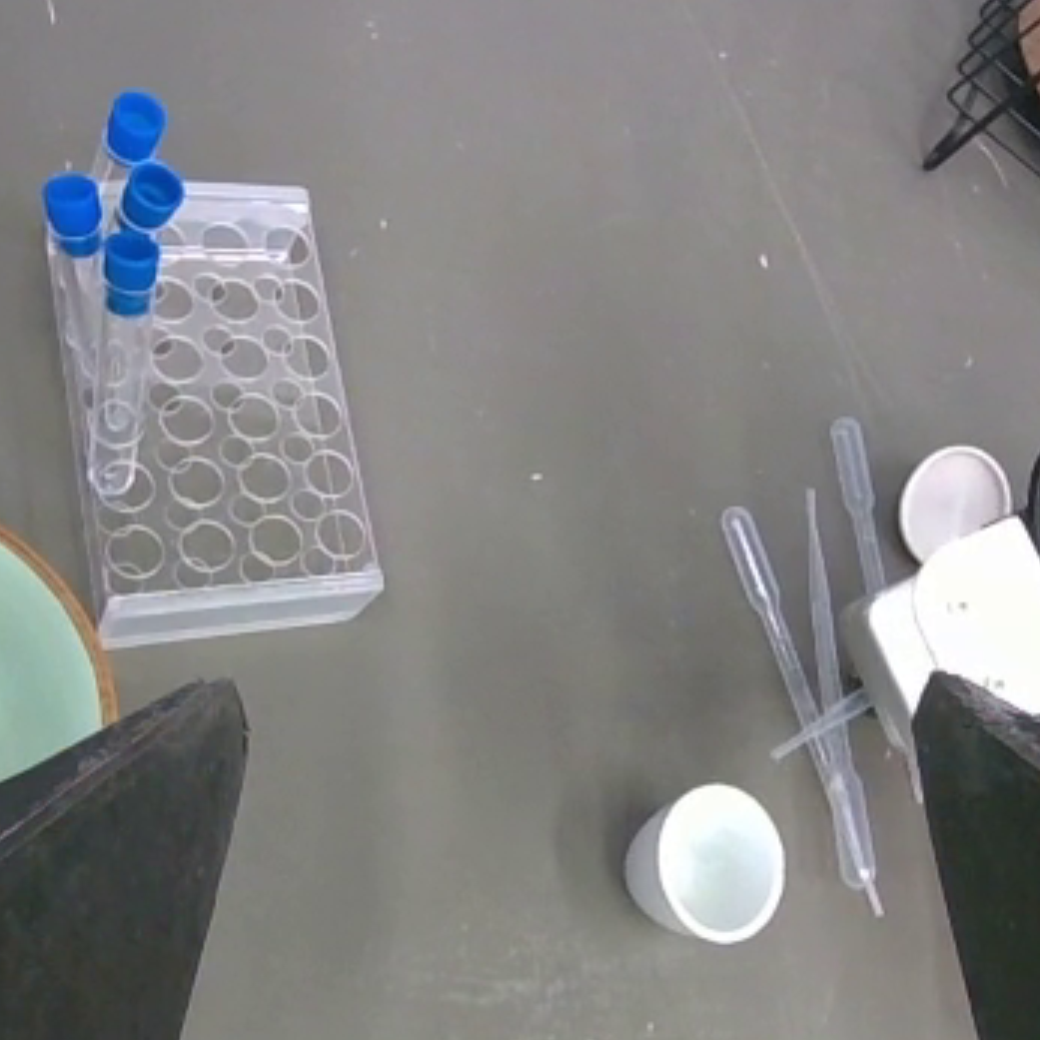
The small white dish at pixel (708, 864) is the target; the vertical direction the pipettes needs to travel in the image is down.
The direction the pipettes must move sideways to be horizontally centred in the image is left.
